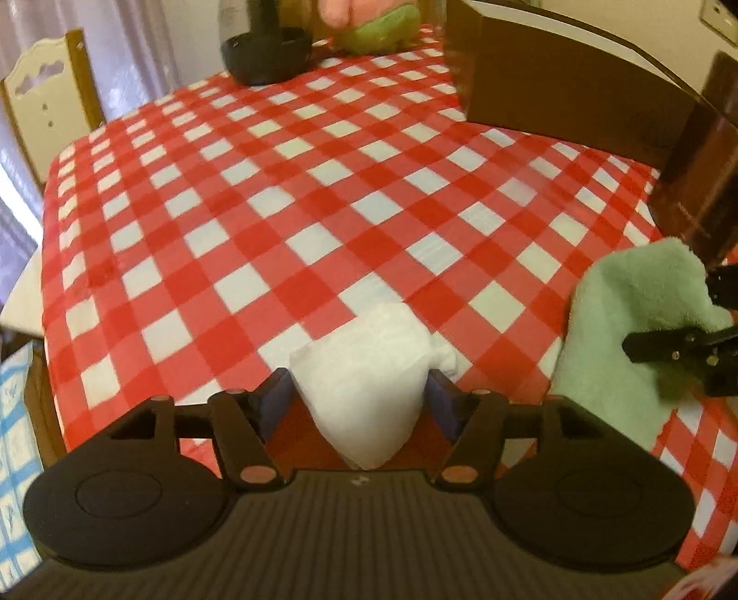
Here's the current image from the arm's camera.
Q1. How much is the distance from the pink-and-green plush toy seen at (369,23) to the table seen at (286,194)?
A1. About 12.9 in, straight-line.

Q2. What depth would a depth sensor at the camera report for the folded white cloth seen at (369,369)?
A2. Approximately 5.5 in.

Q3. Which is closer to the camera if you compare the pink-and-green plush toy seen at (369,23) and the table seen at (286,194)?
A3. The table is in front.

